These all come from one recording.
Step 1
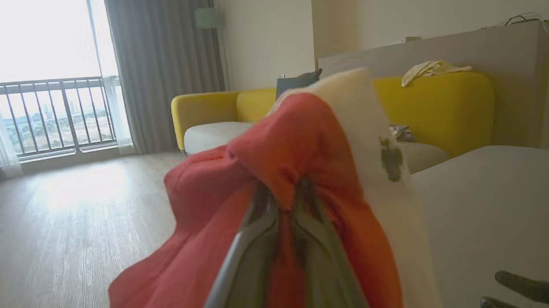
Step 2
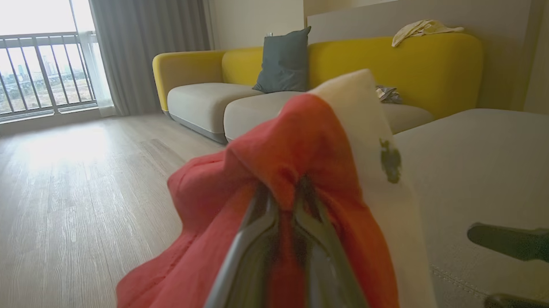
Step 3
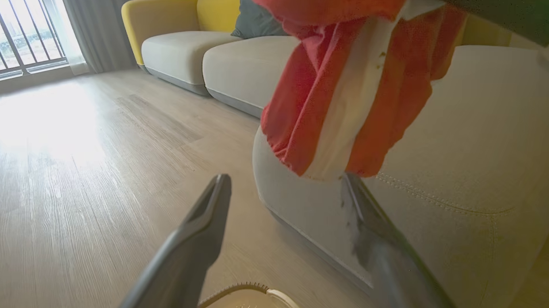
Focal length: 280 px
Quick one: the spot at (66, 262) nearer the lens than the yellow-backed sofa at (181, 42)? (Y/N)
Y
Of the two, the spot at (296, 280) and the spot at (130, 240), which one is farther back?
the spot at (130, 240)
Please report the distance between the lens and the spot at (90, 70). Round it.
roughly 10 feet
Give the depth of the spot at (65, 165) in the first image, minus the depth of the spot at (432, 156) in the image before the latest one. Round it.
8 feet
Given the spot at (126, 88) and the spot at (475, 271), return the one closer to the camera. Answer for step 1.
the spot at (475, 271)
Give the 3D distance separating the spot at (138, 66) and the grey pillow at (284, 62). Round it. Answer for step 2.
roughly 7 feet
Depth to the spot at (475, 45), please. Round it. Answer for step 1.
roughly 4 feet
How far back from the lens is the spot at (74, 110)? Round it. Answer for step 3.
roughly 7 feet
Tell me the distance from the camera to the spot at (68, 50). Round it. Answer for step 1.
roughly 10 feet
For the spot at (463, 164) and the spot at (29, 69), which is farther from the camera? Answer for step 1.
the spot at (29, 69)
